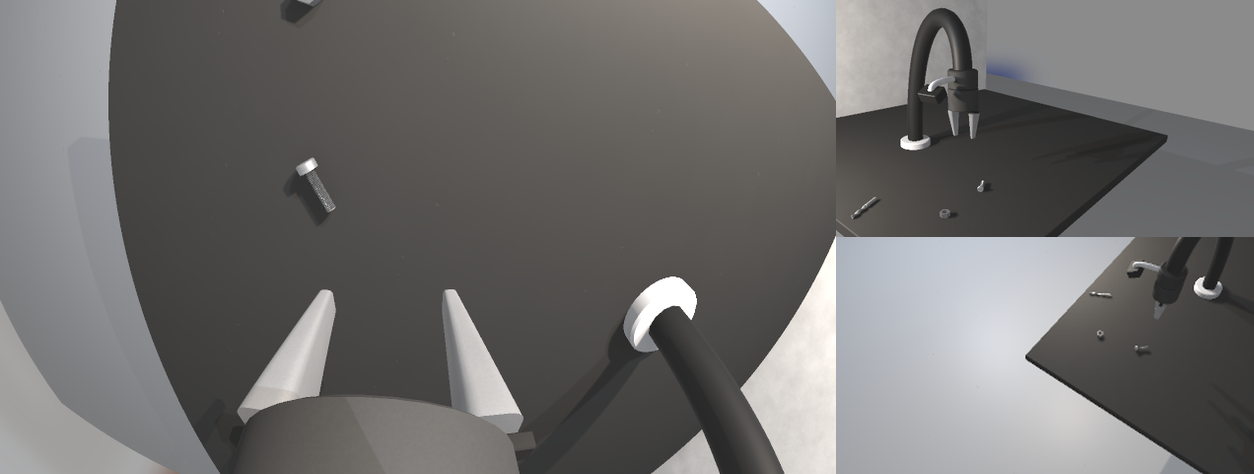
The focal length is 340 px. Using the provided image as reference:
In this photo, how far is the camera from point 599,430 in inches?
16.00

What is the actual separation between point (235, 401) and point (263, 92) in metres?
0.396

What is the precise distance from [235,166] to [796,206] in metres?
0.633

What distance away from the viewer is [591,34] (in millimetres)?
188

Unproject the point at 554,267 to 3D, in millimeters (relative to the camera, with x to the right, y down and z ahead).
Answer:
(118, 27, 274)

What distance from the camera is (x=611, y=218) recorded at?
9.93 inches

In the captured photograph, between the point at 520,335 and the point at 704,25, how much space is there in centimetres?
33.8

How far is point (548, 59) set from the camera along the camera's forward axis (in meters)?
0.199

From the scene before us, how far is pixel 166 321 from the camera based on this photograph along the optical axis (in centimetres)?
32.1

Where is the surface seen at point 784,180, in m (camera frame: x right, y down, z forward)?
(0.429, -0.066, 0.221)

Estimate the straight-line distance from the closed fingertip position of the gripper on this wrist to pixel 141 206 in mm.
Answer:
288

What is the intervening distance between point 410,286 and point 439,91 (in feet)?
0.519

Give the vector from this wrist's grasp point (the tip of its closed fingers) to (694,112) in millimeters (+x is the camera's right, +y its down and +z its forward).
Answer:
(246, -133, 64)

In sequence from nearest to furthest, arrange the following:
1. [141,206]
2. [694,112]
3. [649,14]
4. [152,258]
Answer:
[649,14]
[694,112]
[141,206]
[152,258]

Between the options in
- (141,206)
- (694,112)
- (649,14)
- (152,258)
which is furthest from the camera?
(152,258)

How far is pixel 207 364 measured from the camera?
350 millimetres

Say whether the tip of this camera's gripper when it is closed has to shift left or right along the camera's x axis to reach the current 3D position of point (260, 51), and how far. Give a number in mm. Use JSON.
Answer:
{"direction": "left", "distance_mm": 101}

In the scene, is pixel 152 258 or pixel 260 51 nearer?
pixel 260 51

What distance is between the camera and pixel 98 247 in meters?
1.247

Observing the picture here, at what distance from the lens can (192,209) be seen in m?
0.255

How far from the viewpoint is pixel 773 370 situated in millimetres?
335

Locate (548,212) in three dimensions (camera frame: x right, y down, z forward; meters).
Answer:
(0.103, -0.019, 0.252)

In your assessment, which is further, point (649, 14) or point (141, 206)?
point (141, 206)

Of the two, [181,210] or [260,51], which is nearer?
[260,51]

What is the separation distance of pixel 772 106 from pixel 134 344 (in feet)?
8.969

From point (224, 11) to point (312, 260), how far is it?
21.5 cm
